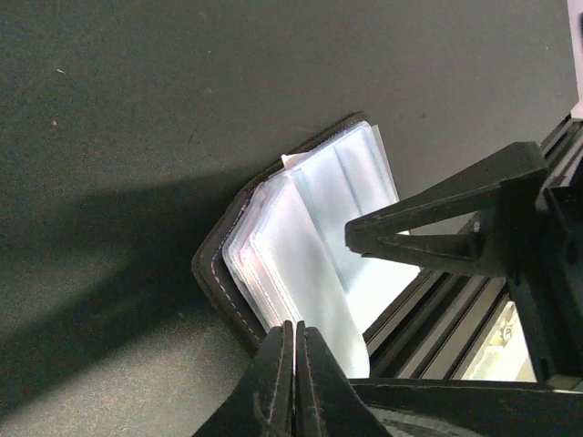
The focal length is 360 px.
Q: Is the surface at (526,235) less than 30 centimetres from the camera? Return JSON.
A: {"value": true}
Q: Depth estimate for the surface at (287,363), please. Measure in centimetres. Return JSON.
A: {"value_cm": 7.2}
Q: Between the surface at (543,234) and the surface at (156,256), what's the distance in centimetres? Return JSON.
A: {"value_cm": 14.8}
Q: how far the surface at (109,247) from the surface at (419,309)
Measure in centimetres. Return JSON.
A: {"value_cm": 20.2}
